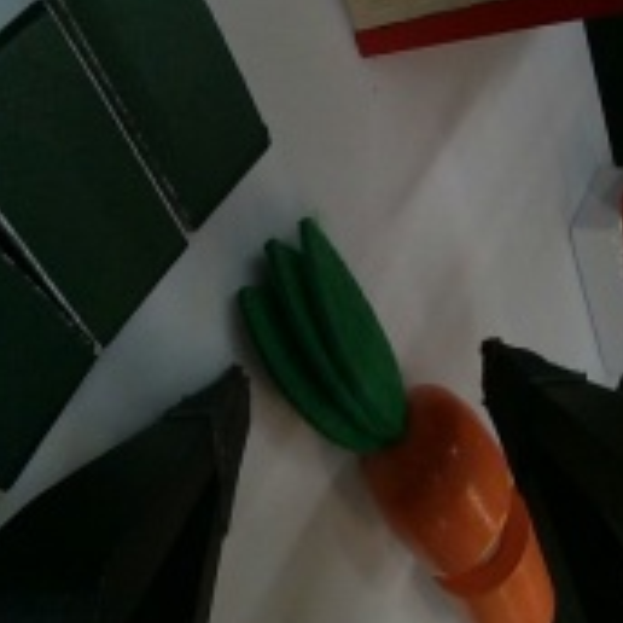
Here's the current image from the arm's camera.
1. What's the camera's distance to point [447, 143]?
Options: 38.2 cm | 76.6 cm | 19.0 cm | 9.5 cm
19.0 cm
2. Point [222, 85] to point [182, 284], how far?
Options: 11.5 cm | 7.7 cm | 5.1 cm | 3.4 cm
5.1 cm
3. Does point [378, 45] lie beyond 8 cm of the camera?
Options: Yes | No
Yes
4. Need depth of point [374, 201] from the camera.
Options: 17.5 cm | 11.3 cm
17.5 cm
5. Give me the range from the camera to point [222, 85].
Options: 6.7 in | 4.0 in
4.0 in
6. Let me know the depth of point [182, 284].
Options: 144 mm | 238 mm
144 mm
